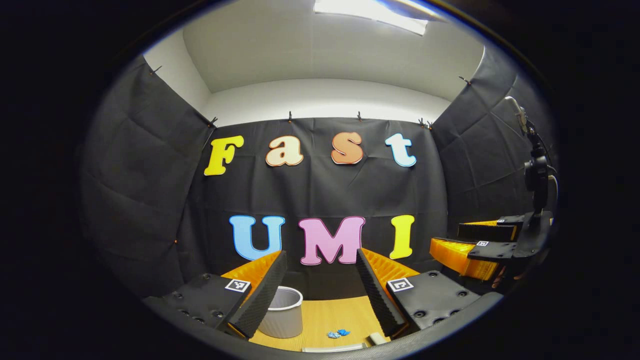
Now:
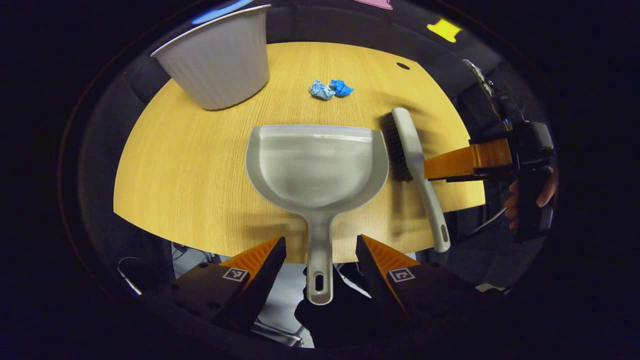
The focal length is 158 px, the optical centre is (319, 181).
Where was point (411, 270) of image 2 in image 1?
on the gripper
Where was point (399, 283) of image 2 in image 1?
on the gripper
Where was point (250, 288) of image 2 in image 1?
on the gripper
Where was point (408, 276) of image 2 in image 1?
on the gripper
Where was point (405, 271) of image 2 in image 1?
on the gripper
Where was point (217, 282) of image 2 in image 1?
on the gripper
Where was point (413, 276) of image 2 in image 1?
on the gripper
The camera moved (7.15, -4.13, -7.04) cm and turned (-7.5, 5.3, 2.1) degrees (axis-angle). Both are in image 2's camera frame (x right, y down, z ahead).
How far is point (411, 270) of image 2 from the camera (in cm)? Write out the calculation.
Same point in image 1: it moves with the camera, so can't triangulate
Depth by eye ≈ 6.8 cm
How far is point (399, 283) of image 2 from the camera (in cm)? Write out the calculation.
Same point in image 1: it moves with the camera, so can't triangulate
Depth by eye ≈ 5.9 cm
